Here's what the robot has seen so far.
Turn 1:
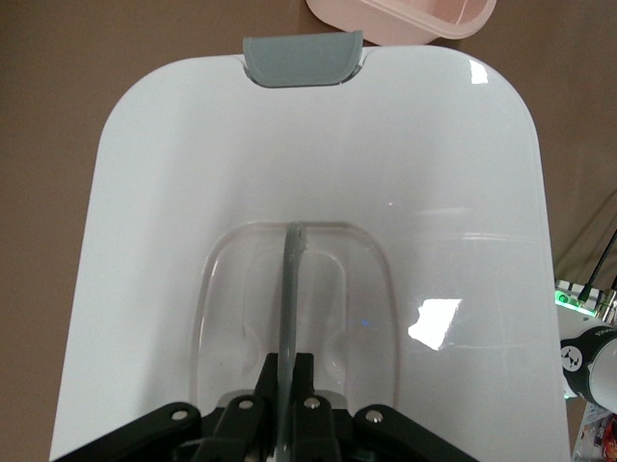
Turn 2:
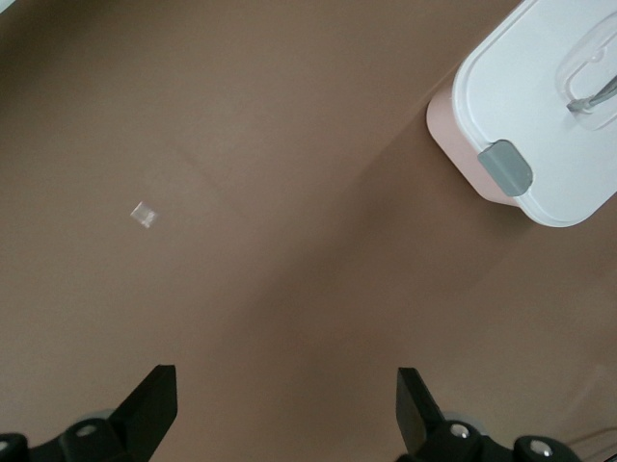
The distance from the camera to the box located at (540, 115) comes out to 0.39 m.
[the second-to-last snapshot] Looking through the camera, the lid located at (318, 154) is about 0.19 m away.
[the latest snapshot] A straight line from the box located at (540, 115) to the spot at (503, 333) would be 0.35 m long.
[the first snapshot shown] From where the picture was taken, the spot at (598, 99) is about 0.65 m away.
